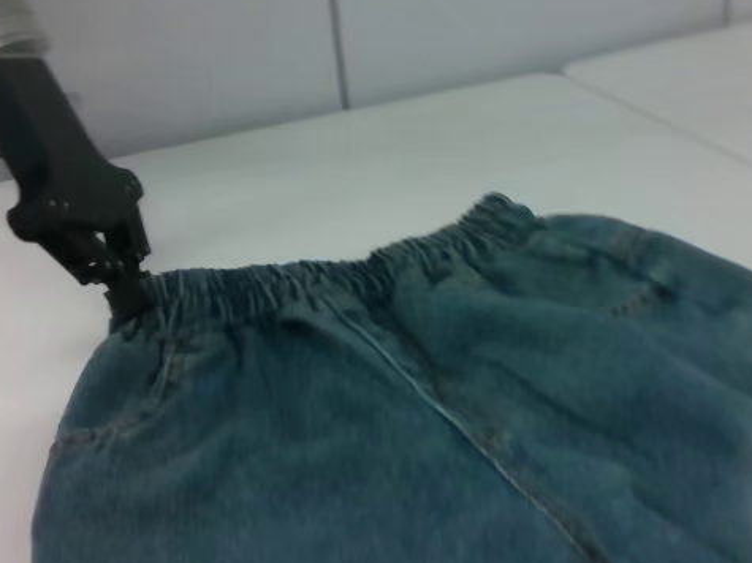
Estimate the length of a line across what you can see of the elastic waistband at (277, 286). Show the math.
Real size ≈ 24.3 cm
Endpoints: (113, 326), (540, 223)
Size in the image = sqrt((540 - 113)^2 + (326 - 223)^2) = 439 px
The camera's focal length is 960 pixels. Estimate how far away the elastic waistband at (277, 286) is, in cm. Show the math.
Distance = focal length * real size / size in the image = 960 * 24.3 / 439 = 53.1 cm
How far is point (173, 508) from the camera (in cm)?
39.5
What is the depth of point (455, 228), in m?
0.567
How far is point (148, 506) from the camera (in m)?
0.397
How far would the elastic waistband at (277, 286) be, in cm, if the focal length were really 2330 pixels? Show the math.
Distance = focal length * real size / size in the image = 2330 * 24.3 / 439 = 129.0 cm
